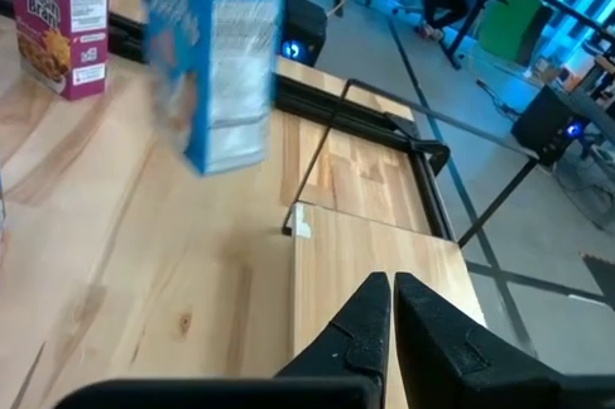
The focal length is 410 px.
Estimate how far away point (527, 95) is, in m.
4.011
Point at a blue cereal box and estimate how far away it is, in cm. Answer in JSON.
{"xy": [212, 37], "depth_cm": 19.3}
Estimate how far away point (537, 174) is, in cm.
326.8
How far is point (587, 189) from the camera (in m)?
3.302
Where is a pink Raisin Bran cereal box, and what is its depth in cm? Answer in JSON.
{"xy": [61, 24], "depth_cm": 38.1}
